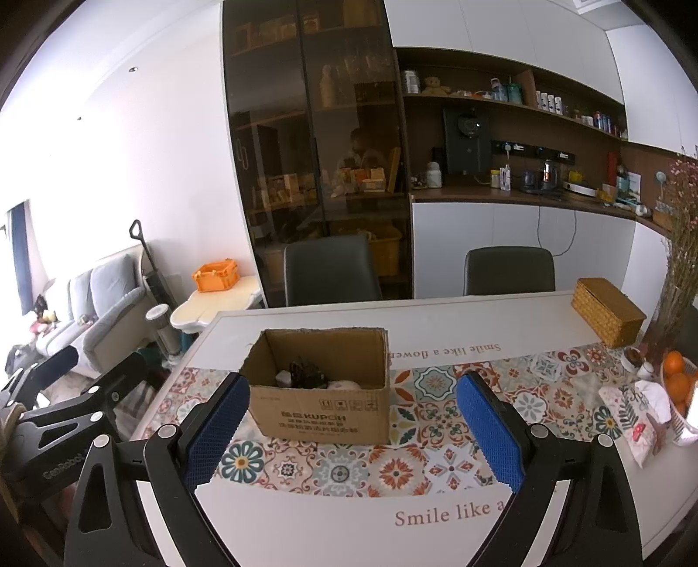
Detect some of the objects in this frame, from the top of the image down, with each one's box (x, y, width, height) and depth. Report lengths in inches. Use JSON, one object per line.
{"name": "teddy bear", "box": [422, 77, 29, 18], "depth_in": 41.6}
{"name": "brown wicker basket", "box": [330, 219, 72, 58], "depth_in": 55.1}
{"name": "dark gray chair", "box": [284, 235, 97, 71], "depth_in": 44.3}
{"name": "dark gray chair", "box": [464, 246, 91, 49], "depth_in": 31.3}
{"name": "orange plastic basket", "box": [192, 259, 48, 33], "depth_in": 62.9}
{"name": "cardboard box", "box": [240, 328, 150, 116], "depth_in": 19.6}

